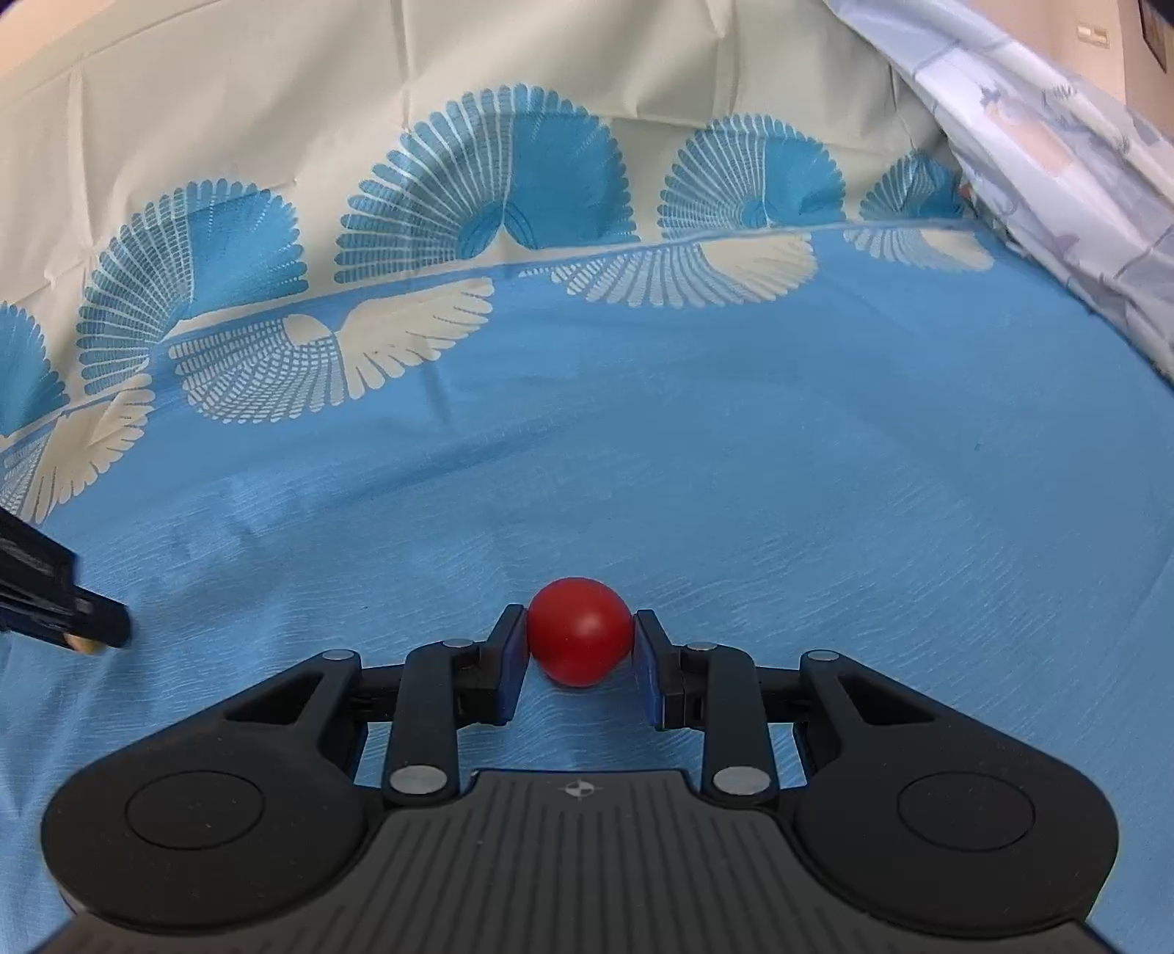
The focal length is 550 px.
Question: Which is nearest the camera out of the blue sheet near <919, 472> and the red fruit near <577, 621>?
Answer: Going with the red fruit.

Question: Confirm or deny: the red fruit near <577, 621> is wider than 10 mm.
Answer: Yes.

